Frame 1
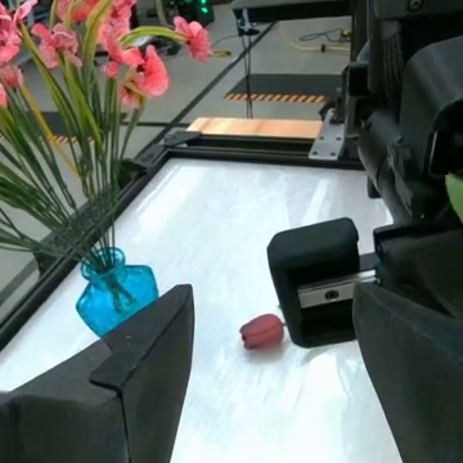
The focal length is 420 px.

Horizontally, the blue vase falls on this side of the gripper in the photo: left
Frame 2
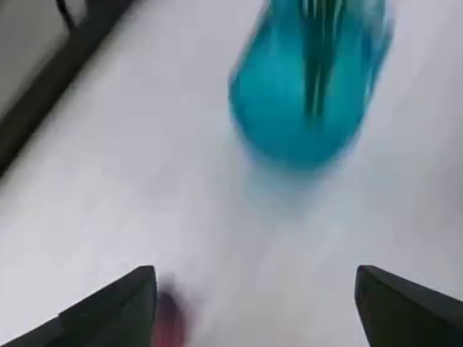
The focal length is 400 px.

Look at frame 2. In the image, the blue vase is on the right.
